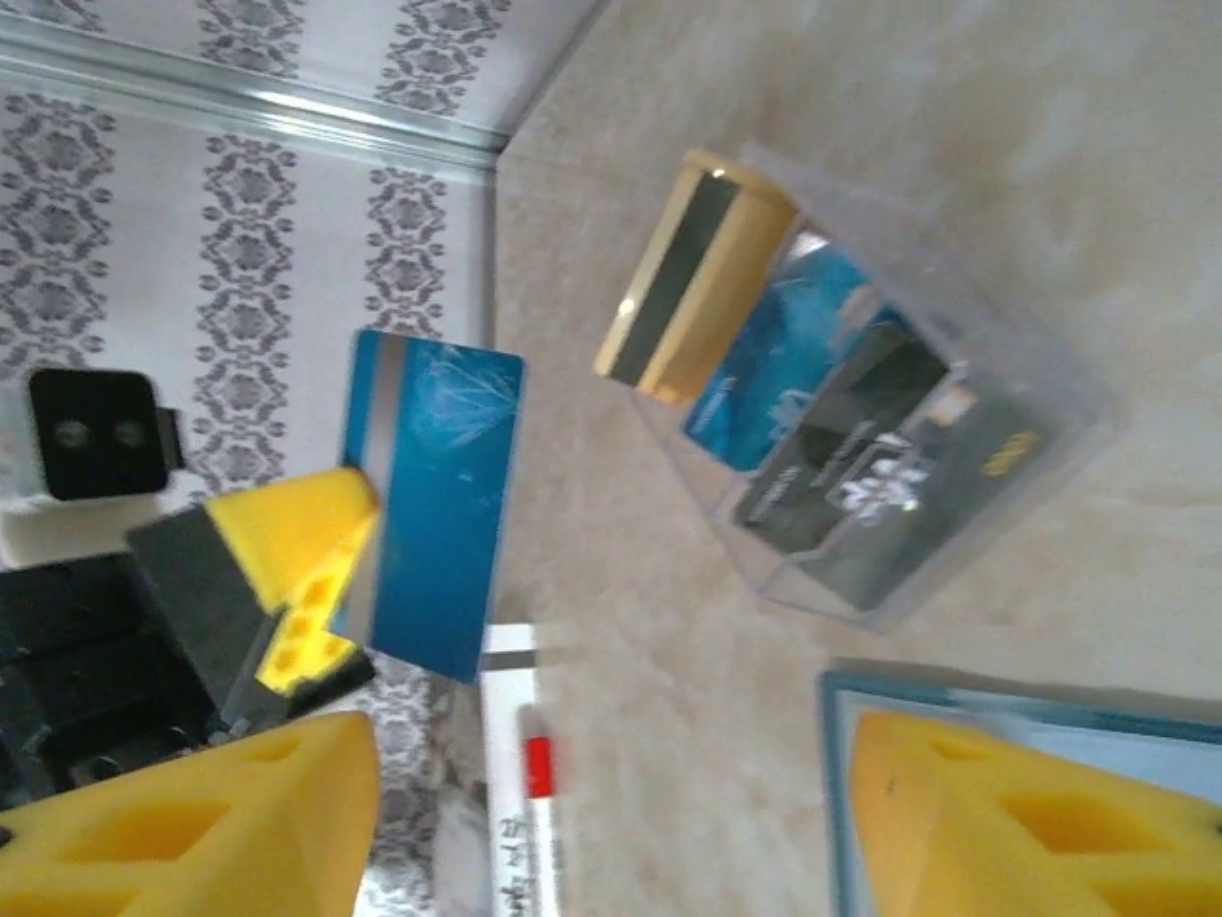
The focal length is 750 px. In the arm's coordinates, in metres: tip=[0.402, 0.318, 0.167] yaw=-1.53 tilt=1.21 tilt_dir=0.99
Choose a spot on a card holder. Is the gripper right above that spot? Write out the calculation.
Card holder: at (898, 480)
Where the gripper would land: right of the picture
Error right in the picture ≈ -0.075 m
Error up in the picture ≈ 0.046 m
Picture right, in the arm's axes = (cos(yaw), sin(yaw)) = (cos(-1.53), sin(-1.53)) = (0.041, -0.999)
Picture up, in the arm's axes = (-sin(yaw), cos(yaw)) = (0.999, 0.041)
Move = error right × picture right + error up × picture up = -0.075 × (0.041, -0.999) + 0.046 × (0.999, 0.041) = (0.043, 0.077) m
New position = tip + move = (0.402, 0.318) + (0.043, 0.077) = (0.445, 0.395) m
Length of the move = √(0.043² + 0.077²) = 0.088 m
Lined up (within 0.02 m)? 0.088 ≥ 0.02, so no
